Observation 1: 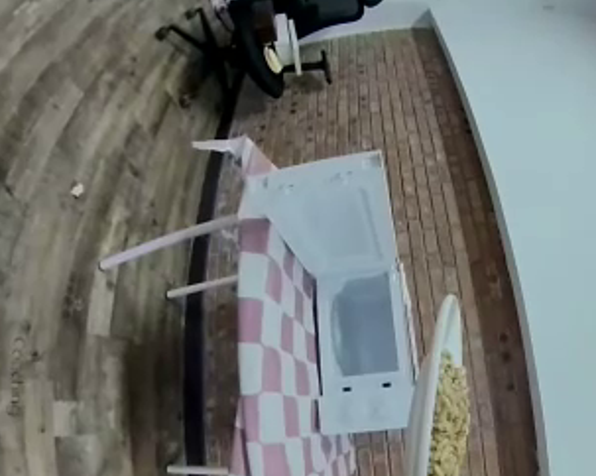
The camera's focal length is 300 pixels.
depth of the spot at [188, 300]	148.5 cm.
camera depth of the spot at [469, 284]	101.7 cm.
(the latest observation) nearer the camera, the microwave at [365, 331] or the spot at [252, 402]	The spot at [252, 402].
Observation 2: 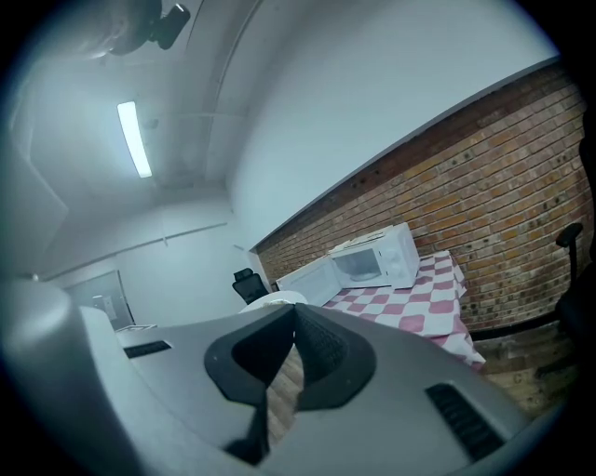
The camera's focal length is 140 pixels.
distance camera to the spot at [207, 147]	181.5 cm.
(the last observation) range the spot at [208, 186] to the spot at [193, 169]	63.1 cm.
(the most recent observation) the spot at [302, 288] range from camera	70.1 cm.
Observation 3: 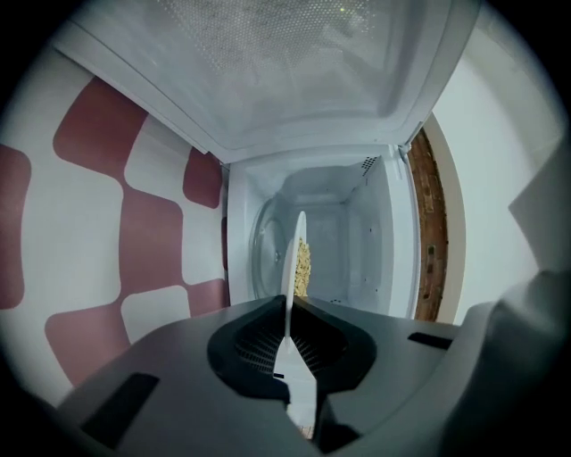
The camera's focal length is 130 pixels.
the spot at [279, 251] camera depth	29.2 cm.
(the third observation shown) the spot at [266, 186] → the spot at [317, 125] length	13.8 cm.
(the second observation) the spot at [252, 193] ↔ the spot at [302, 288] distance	167.6 cm.
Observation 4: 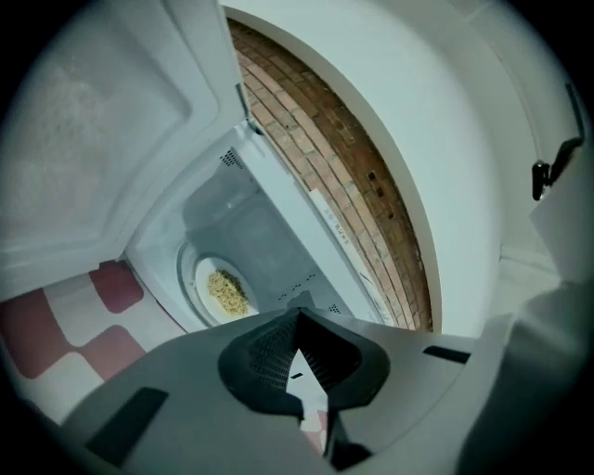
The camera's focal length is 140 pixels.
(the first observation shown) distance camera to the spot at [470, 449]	71.4 cm.
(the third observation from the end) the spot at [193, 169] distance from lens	208.2 cm.
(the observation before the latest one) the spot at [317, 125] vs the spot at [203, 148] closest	The spot at [317, 125].
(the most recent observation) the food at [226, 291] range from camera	24.3 cm.
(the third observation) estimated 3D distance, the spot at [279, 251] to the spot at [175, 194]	22.1 cm.
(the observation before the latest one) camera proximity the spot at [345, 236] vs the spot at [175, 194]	The spot at [175, 194].
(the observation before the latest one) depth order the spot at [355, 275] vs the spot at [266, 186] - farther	The spot at [355, 275].
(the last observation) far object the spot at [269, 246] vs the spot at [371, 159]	The spot at [371, 159].
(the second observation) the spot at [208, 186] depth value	269.3 cm.
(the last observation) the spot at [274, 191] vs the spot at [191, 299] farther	The spot at [191, 299].
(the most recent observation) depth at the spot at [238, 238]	38.6 cm.
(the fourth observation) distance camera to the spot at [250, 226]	38.8 cm.
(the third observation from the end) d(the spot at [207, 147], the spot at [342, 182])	222.3 cm.
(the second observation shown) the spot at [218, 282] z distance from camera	232.0 cm.
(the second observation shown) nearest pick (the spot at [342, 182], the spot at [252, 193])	The spot at [342, 182].
